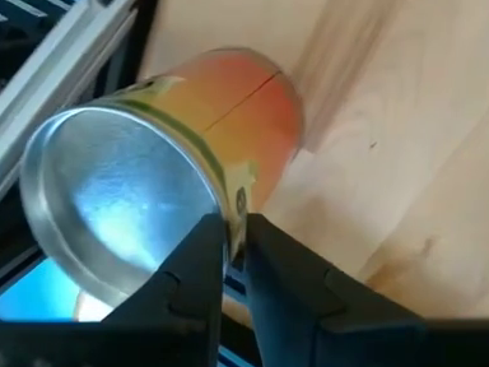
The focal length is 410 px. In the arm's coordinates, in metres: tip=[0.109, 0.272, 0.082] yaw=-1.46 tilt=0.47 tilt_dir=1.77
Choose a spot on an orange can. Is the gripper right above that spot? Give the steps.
Orange can: at (163, 165)
Going straight down, the gripper lands at: (286, 171)
Error right in the picture: about -0.020 m
Error up in the picture: about 0.017 m
Picture right, in the arm's axes = (cos(yaw), sin(yaw)) = (cos(-1.46), sin(-1.46)) = (0.111, -0.994)
Picture up, in the arm's axes = (-sin(yaw), cos(yaw)) = (0.994, 0.111)
Move = error right * picture right + error up * picture up = -0.020 * (0.111, -0.994) + 0.017 * (0.994, 0.111) = (0.015, 0.022) m
Goal = tip + move = (0.109, 0.272) + (0.015, 0.022) = (0.124, 0.294) m
Length of the move = sqrt(0.015^2 + 0.022^2) = 0.027 m
Lined up (within 0.02 m)? 0.027 >= 0.02, so no
